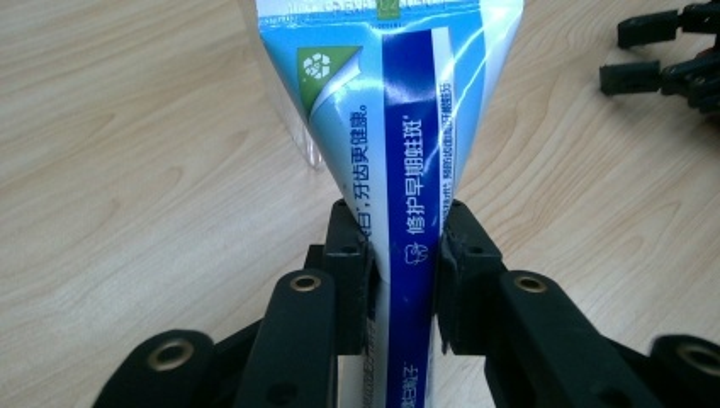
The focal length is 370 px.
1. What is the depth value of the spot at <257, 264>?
22.7 cm
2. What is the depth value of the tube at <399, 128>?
7.9 cm
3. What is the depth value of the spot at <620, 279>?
24.8 cm
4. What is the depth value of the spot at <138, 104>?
25.9 cm
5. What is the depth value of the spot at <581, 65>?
31.6 cm
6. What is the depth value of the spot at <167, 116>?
25.8 cm
